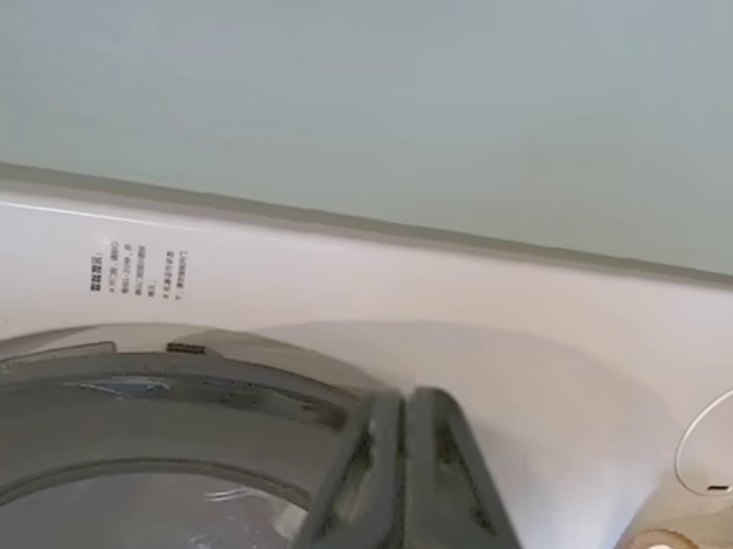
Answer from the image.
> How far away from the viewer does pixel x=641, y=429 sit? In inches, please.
Approximately 20.4in.
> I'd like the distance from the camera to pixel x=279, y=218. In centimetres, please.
Approximately 41.3cm.
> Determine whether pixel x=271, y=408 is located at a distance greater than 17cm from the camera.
Yep.
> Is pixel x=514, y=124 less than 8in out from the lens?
Nope.
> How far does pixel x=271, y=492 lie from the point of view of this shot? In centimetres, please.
Approximately 49.3cm.
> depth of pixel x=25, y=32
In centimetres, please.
Approximately 34.9cm.
